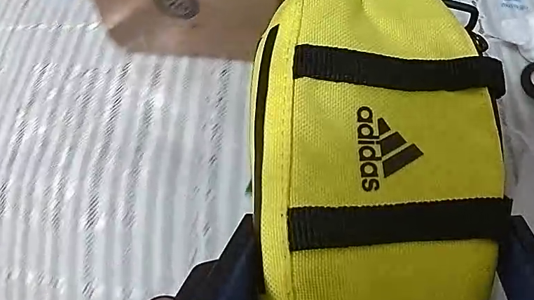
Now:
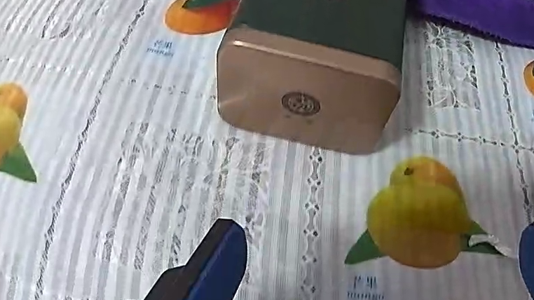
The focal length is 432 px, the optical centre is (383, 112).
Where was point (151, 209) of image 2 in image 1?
[42, 154]
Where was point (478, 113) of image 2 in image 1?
hidden
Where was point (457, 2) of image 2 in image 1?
out of view
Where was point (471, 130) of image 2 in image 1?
hidden
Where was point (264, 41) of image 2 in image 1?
out of view
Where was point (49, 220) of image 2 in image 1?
out of view
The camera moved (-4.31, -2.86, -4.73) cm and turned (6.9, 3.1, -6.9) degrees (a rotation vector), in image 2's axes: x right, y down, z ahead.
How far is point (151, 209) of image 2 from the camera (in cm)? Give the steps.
Same point in image 1: (42, 154)
Lens distortion: too large to triangulate
Depth ≈ 17.4 cm
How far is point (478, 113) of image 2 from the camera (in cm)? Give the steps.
Same point in image 1: hidden, so can't triangulate
Depth ≈ 26.6 cm
